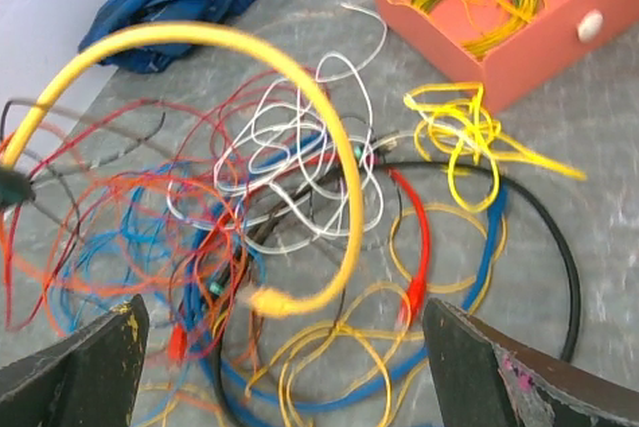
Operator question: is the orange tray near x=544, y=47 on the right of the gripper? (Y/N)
Y
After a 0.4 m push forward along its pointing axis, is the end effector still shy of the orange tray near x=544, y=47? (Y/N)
N
